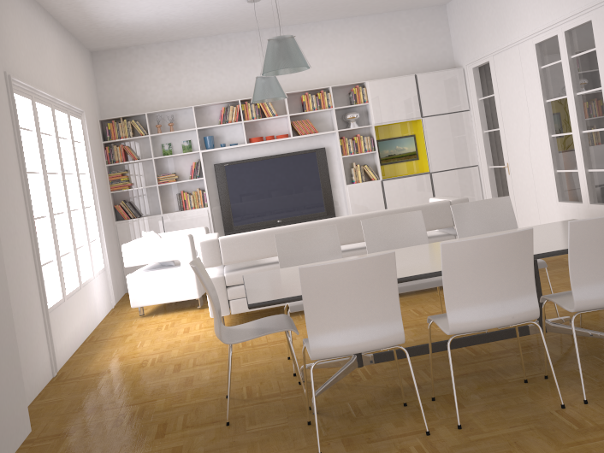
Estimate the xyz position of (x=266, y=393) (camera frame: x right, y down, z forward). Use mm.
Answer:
(-225, 1060, 4913)

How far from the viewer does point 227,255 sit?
712 cm

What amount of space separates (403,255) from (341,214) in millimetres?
6404

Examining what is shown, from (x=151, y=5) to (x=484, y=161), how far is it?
5.20 metres

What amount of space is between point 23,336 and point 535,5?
632cm

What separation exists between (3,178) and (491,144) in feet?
24.0

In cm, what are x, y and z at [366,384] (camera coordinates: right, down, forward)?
(40, 97, 477)

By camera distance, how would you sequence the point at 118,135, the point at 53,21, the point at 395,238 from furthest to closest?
1. the point at 118,135
2. the point at 53,21
3. the point at 395,238

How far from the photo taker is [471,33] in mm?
10526

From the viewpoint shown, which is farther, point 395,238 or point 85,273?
point 85,273

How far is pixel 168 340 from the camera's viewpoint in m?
7.06

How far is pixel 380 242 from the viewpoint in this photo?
5692 millimetres

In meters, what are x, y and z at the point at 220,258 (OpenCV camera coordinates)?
(-0.76, 0.30, 7.12)

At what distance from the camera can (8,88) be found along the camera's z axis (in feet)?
20.1

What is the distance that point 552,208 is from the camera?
8920 millimetres

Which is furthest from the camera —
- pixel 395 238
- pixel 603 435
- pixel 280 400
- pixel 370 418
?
pixel 395 238

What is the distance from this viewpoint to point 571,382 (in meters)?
4.21

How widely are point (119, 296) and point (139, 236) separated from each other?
965mm

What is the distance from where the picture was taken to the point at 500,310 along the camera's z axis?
3789mm

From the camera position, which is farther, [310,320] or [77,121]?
[77,121]

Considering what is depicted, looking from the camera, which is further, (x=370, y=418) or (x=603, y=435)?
(x=370, y=418)

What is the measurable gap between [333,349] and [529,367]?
1499 mm

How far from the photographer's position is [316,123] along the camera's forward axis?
11.2 m
